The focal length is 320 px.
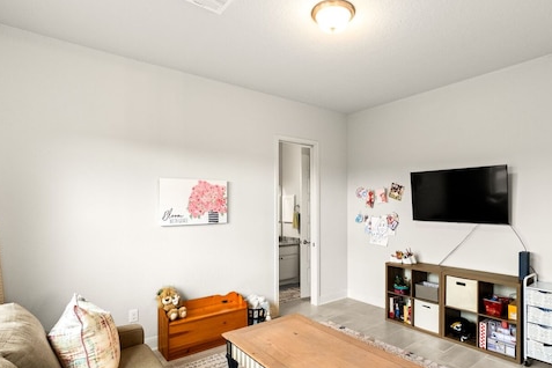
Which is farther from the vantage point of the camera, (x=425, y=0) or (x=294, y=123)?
(x=294, y=123)

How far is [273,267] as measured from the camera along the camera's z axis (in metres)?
4.03

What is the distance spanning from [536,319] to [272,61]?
330 centimetres

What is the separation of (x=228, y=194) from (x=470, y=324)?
9.75 ft

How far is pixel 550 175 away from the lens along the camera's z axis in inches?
111

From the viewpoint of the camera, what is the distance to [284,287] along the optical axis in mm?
5329

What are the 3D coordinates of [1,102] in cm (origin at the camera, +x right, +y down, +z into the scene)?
(-208, -62, 268)

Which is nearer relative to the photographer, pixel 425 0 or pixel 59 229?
pixel 425 0

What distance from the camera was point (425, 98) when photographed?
3.90 metres

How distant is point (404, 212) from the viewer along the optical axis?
13.1 ft

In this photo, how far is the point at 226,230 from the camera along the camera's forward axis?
3694 mm

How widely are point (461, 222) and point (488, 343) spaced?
1.20 m

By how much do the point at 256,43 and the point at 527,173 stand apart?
2.81 metres

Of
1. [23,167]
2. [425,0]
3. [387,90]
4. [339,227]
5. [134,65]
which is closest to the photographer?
[425,0]

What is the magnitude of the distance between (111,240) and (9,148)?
1.03m

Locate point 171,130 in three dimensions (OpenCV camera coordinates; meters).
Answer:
(-1.04, -0.54, 3.40)

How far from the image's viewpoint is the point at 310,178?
464 centimetres

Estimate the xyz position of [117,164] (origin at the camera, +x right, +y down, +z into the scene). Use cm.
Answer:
(-144, -17, 310)

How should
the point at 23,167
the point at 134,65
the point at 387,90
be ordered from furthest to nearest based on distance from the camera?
the point at 387,90, the point at 134,65, the point at 23,167

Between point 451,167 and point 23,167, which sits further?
point 451,167

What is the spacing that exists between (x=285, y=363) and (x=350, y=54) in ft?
8.59

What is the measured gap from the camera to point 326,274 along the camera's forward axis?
4.53m

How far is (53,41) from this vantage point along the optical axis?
9.50 ft
